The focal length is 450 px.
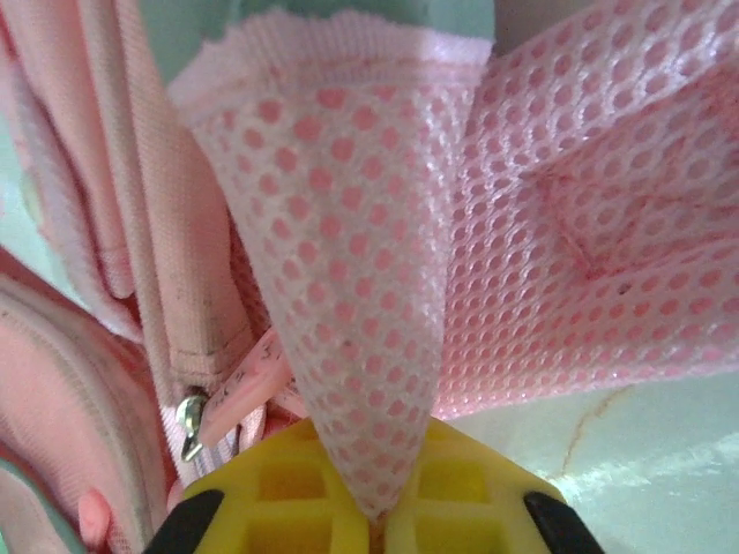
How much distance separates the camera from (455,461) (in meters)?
0.072

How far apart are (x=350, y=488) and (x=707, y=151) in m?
0.071

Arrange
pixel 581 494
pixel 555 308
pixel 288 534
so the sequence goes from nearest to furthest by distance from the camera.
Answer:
pixel 288 534, pixel 555 308, pixel 581 494

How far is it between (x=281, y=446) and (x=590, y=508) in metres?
0.077

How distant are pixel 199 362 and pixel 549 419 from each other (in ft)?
0.258

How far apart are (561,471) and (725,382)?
0.042m

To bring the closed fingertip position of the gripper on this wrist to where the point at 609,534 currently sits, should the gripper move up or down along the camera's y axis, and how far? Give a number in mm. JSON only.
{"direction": "down", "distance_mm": 26}

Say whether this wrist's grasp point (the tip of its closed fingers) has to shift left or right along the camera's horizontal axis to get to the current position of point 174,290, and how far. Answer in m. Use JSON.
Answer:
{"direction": "left", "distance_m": 0.040}

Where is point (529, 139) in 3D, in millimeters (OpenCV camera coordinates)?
(26, -22, 72)

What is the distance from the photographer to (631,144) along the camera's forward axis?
0.226ft

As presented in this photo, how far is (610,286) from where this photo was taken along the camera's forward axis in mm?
78

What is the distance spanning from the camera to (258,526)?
0.059m

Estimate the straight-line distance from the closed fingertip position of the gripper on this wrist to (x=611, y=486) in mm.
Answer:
55

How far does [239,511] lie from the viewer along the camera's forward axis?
0.193 ft

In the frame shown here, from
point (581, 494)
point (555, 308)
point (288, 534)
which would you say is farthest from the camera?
point (581, 494)

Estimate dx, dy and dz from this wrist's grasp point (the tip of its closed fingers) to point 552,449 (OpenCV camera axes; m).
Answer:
(0.042, 0.007, 0.011)

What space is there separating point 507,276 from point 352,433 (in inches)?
1.64

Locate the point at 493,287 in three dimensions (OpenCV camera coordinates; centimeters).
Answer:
(2.4, 0.2, 8.7)

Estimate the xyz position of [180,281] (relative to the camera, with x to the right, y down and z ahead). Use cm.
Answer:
(-3.7, 0.1, 9.1)

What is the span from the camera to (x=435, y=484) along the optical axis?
71 mm

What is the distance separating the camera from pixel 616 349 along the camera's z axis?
0.076m

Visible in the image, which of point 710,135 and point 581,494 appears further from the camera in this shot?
point 581,494

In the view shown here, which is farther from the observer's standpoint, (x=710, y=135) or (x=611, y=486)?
(x=611, y=486)

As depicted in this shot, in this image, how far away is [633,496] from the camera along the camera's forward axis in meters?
0.098

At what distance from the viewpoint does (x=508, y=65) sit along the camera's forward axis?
0.070 m
